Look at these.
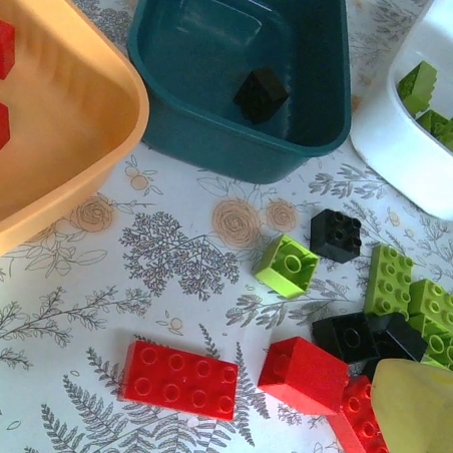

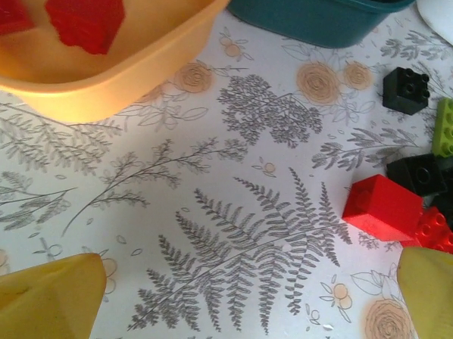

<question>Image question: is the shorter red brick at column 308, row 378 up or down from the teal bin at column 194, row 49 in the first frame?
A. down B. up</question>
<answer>A.</answer>
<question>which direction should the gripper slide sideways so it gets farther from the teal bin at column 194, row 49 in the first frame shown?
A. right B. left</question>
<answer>B.</answer>
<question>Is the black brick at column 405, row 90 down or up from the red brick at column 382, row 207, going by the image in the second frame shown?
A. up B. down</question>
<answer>A.</answer>
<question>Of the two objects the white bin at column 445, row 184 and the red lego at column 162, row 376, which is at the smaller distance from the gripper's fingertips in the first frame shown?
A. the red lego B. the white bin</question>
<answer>A.</answer>
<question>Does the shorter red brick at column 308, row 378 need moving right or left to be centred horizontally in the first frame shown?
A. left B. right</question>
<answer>A.</answer>
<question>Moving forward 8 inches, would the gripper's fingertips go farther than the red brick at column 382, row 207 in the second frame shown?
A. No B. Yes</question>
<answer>B.</answer>
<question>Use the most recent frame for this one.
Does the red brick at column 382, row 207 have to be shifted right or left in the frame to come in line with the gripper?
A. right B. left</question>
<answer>B.</answer>
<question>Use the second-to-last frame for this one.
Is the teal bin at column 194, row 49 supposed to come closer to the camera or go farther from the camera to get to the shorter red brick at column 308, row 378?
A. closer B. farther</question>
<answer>A.</answer>
